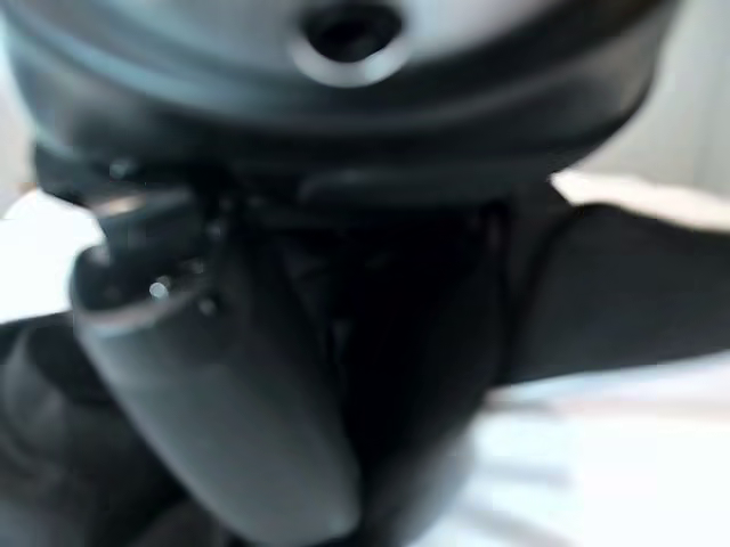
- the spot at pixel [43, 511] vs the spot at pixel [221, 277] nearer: The spot at pixel [221, 277].
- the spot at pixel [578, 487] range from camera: 9.3 centimetres.
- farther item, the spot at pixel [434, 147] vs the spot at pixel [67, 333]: The spot at pixel [67, 333].
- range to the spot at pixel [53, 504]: 6.1 centimetres.
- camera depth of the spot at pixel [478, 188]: 5.6 centimetres.
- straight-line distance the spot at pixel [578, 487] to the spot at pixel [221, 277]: 10.7 centimetres.
